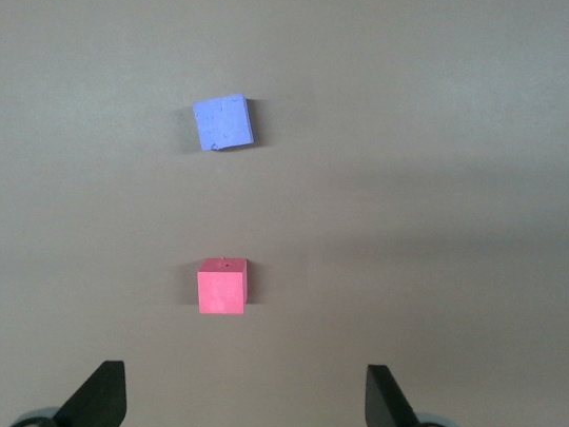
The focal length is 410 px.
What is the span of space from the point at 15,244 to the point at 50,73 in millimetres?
248

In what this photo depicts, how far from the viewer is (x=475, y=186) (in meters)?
0.57

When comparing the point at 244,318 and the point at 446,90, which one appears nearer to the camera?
the point at 446,90

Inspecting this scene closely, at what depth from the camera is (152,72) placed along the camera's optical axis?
53.9 centimetres

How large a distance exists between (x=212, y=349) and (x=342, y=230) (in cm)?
27.0

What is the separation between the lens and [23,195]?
56.7 cm

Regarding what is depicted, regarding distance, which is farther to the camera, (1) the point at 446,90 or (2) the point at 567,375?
(2) the point at 567,375

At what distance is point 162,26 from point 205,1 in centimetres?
6.4

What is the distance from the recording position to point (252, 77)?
543 mm

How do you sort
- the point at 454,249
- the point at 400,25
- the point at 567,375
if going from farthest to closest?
the point at 567,375
the point at 454,249
the point at 400,25

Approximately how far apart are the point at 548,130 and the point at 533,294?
236 mm

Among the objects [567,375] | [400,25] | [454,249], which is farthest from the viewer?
[567,375]

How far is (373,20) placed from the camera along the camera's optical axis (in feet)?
1.75

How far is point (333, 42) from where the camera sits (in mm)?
536

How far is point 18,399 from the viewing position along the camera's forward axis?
62.7cm

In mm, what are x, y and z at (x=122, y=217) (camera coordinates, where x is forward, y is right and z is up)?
(575, -231, -6)

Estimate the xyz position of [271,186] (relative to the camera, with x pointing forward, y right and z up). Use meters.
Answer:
(0.570, -0.019, 0.037)

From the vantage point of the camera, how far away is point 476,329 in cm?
61.4

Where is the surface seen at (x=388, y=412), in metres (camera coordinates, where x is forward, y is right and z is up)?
(0.120, 0.031, -0.060)

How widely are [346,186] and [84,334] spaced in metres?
0.45

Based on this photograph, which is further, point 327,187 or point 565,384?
point 565,384

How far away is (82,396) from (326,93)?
1.619 feet

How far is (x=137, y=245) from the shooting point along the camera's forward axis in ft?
1.91
